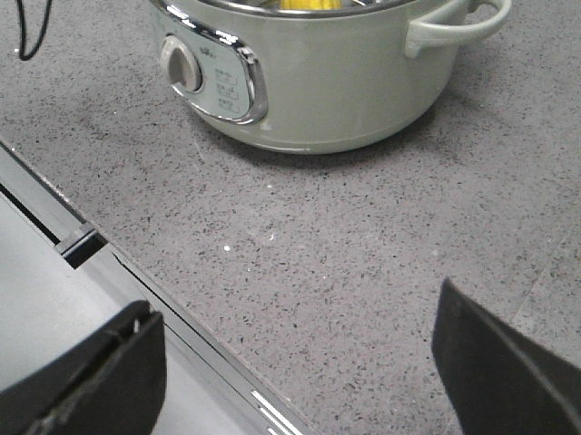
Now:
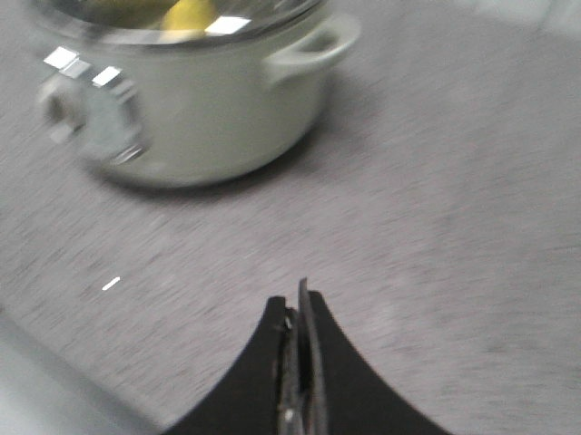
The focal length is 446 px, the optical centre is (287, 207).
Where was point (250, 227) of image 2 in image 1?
[364, 208]
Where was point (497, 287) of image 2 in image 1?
out of view
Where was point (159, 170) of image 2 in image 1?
[275, 140]
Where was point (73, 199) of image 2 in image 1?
[185, 159]
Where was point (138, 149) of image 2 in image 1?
[258, 117]
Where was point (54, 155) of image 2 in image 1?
[166, 109]
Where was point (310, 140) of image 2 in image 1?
[435, 111]
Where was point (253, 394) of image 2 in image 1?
on the gripper
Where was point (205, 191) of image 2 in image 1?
[317, 163]
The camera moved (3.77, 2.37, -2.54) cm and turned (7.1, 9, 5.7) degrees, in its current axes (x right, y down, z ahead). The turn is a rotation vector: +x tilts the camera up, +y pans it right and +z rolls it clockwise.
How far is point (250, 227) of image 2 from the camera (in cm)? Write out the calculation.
Match in image 1: (364, 208)
Lens distortion: small
Without the rotation = (364, 208) rotated by (-7.1, -9, -5.7) degrees = (296, 259)
Parallax in x = 296 - 250 = 46 px
Pixels from centre = 296 - 287 = 9 px
Depth = (focal length * move right - pixels from centre * move ahead) / parallax = (446 * 3.77 - 9 * (-2.54)) / 46 = (1681.42 - (-22.86)) / 46 = 1704.28 / 46 = 37.0 cm
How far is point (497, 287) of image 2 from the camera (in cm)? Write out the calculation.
Match in image 1: out of view, so can't triangulate
Depth ~ 33.5 cm
